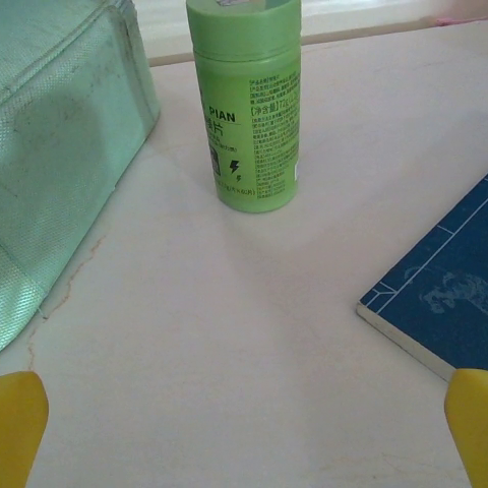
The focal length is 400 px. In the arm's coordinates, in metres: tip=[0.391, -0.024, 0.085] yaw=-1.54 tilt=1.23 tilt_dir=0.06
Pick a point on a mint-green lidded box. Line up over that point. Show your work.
Mint-green lidded box: pixel (3, 173)
Where the gripper would land: (261, 470)
Error right in the image ~ -0.102 m
Error up in the image ~ 0.097 m
Image right, in the arm's axes = (cos(yaw), sin(yaw)) = (cos(-1.54), sin(-1.54)) = (0.031, -1.000)
Image up, in the arm's axes = (-sin(yaw), cos(yaw)) = (1.000, 0.031)
Move = error right * image right + error up * image up = -0.102 * (0.031, -1.000) + 0.097 * (1.000, 0.031) = (0.094, 0.105) m
New position = tip + move = (0.391, -0.024) + (0.094, 0.105) = (0.485, 0.081) m
Length of the move = sqrt(0.094**2 + 0.105**2) = 0.141 m
Already lined up (within 0.02 m)? 0.141 >= 0.02, so no
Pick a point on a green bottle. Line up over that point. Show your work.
Green bottle: pixel (253, 111)
Where the gripper would land: (261, 470)
Error right in the image ~ 0.005 m
Error up in the image ~ 0.131 m
Image right, in the arm's axes = (cos(yaw), sin(yaw)) = (cos(-1.54), sin(-1.54)) = (0.031, -1.000)
Image up, in the arm's axes = (-sin(yaw), cos(yaw)) = (1.000, 0.031)
Move = error right * image right + error up * image up = 0.005 * (0.031, -1.000) + 0.131 * (1.000, 0.031) = (0.131, -0.001) m
New position = tip + move = (0.391, -0.024) + (0.131, -0.001) = (0.522, -0.025) m
Length of the move = sqrt(0.131**2 + (-0.001)**2) = 0.131 m
Already lined up (within 0.02 m)? 0.131 >= 0.02, so no
